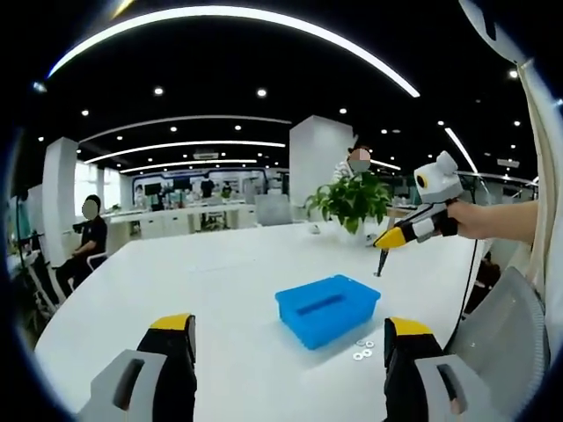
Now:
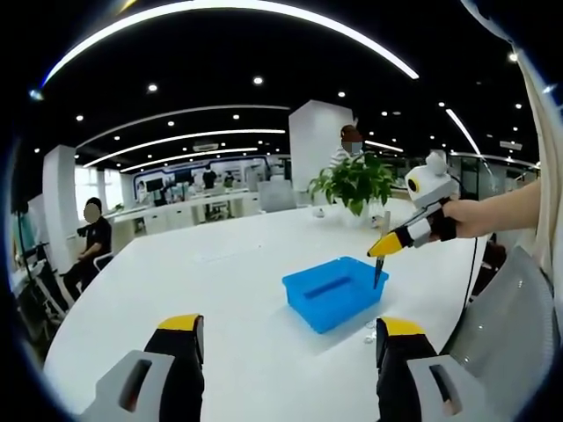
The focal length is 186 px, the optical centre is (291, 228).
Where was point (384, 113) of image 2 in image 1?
[384, 131]
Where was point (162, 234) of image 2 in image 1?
[157, 239]
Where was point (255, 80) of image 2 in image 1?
[259, 92]
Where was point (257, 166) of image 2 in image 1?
[255, 178]
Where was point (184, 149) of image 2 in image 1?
[184, 155]
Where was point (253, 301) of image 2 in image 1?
[246, 314]
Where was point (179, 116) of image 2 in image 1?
[182, 122]
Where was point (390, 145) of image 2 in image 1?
[388, 163]
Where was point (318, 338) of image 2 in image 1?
[309, 354]
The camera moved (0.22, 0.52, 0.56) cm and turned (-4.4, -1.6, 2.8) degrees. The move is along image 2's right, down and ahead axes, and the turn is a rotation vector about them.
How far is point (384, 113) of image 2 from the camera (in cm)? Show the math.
In image 1: (384, 131)
Lens distortion: too large to triangulate
Depth ≈ 330.2 cm
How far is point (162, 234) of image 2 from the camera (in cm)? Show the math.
In image 1: (157, 239)
Lens distortion: too large to triangulate
Depth ≈ 88.9 cm
